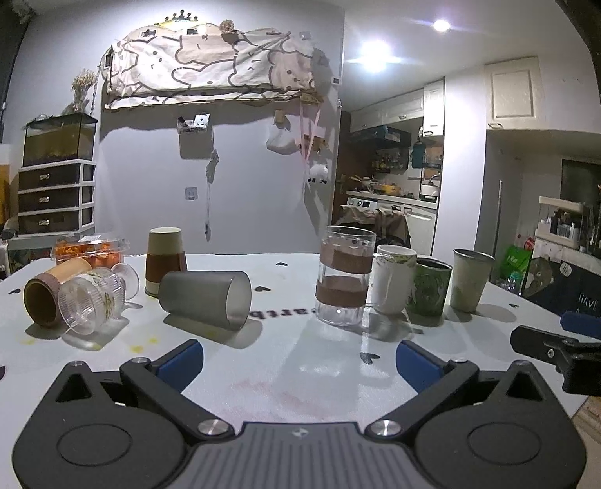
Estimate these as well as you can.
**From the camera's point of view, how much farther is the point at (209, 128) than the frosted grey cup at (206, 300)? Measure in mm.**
839 mm

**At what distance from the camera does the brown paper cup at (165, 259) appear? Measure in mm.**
424 mm

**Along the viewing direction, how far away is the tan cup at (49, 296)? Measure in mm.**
281 mm

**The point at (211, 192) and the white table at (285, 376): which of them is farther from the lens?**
the point at (211, 192)

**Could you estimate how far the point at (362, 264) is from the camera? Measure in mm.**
376 mm

